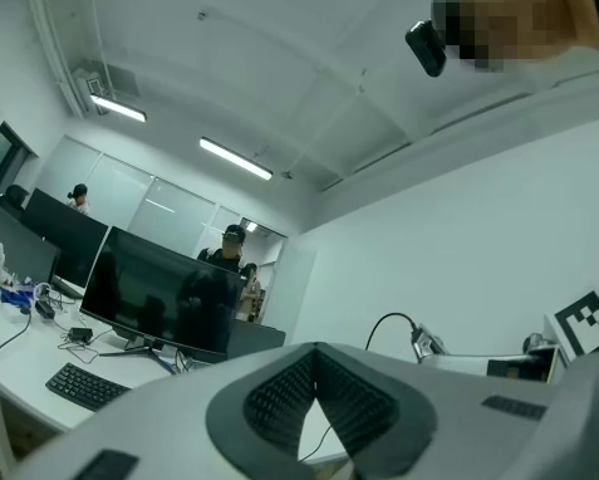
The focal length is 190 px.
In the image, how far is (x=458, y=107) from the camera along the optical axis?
4.939 ft

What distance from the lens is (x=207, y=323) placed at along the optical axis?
704mm

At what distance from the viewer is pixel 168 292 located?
659 mm

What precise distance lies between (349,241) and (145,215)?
10.367 ft

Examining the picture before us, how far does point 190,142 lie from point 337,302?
3.565 meters

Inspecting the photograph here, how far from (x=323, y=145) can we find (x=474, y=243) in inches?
102.13

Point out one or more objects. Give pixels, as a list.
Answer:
- keyboard [92, 387]

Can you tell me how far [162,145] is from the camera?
2.804 metres

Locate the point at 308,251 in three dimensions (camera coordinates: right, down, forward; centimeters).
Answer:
(14.2, 19.6, 309.9)

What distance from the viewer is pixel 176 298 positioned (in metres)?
0.668

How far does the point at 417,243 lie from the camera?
1.349 metres

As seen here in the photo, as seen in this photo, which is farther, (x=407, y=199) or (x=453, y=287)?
(x=407, y=199)

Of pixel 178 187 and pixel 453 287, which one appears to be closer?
pixel 453 287

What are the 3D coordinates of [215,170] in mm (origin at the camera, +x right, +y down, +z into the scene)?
(-1505, -1247, 3185)

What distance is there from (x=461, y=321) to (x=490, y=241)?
520mm

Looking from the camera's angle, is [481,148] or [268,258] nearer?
[481,148]

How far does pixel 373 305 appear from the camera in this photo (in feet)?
4.905

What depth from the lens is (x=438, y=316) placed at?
3.186ft
